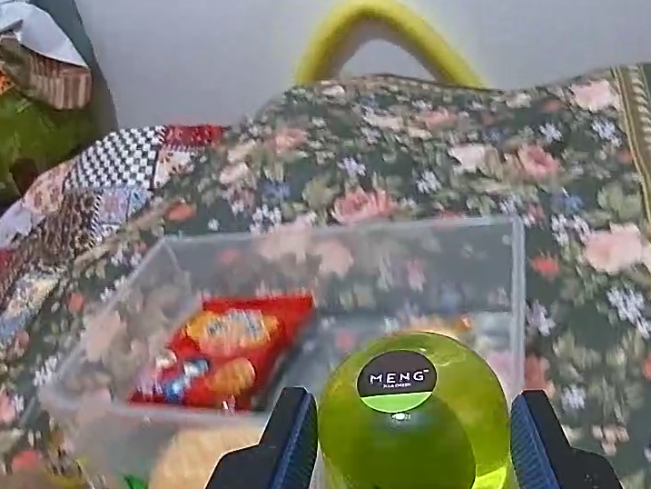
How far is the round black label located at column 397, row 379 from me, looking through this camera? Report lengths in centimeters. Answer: 10.8 centimeters
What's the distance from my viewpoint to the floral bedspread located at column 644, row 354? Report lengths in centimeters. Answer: 30.6 centimeters
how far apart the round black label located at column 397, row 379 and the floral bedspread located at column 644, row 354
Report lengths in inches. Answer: 9.6 inches
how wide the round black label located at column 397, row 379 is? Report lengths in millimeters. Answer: 16 millimeters
